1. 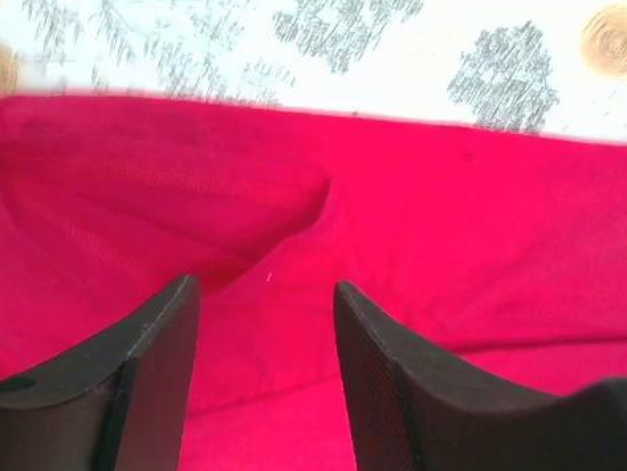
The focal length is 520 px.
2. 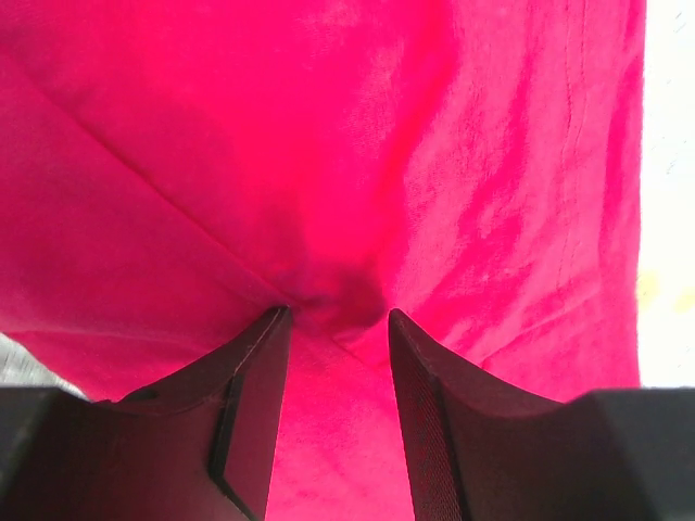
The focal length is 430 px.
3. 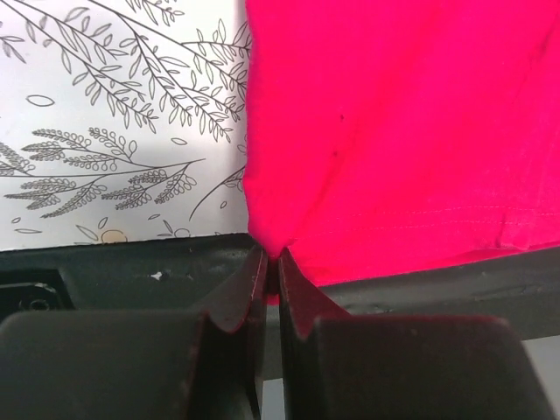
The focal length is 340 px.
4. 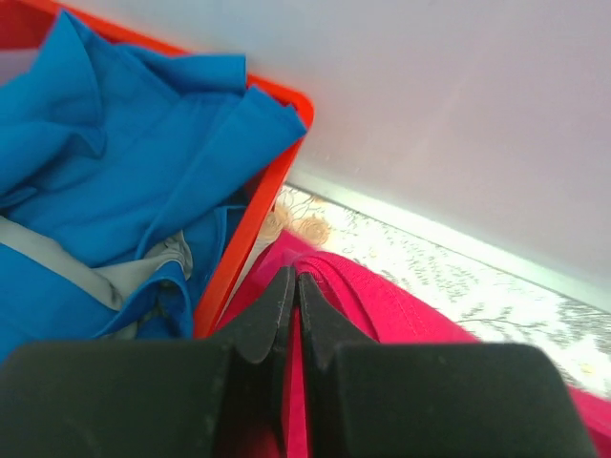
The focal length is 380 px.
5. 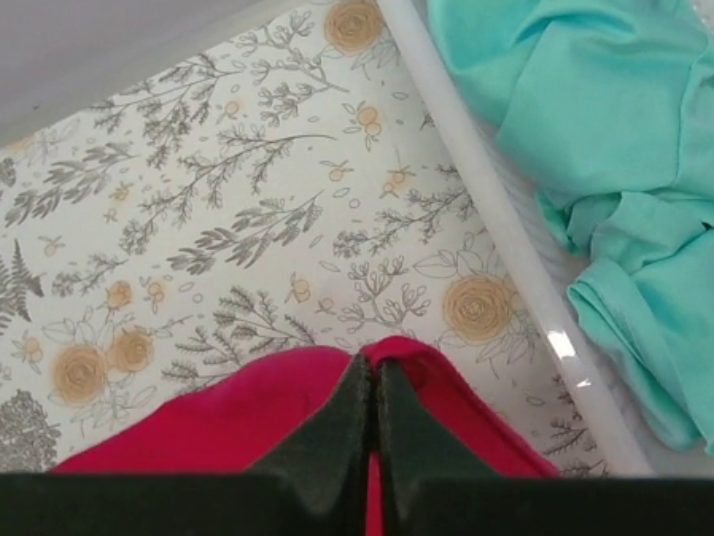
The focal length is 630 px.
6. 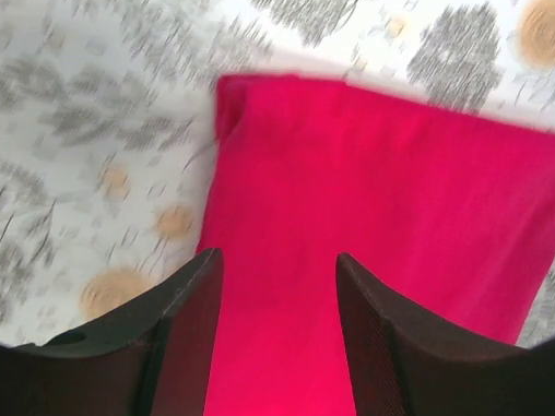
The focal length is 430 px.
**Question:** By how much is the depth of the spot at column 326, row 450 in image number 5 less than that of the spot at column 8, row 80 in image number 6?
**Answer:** 103 millimeters

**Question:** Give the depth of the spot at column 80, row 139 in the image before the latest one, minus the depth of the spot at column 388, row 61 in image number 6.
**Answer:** 222 millimeters

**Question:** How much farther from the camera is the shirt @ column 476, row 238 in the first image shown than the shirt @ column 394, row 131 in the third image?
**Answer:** 151 millimeters

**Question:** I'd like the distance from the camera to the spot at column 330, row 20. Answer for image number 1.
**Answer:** approximately 258 millimeters

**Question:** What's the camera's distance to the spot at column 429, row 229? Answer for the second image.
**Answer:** approximately 147 millimeters

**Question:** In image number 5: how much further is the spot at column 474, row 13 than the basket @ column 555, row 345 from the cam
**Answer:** approximately 55 millimeters

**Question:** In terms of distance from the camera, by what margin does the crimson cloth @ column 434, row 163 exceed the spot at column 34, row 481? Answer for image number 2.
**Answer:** approximately 107 millimeters

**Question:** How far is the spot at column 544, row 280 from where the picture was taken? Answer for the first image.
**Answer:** approximately 286 millimeters

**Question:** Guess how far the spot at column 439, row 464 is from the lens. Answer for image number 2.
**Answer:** approximately 68 millimeters

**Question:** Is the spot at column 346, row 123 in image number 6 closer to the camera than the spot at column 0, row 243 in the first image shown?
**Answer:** yes

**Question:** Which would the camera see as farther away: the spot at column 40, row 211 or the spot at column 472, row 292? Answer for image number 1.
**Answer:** the spot at column 472, row 292

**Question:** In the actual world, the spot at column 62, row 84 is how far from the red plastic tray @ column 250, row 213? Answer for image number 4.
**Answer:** approximately 149 millimeters

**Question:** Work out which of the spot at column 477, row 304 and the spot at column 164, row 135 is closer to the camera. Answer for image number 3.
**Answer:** the spot at column 164, row 135

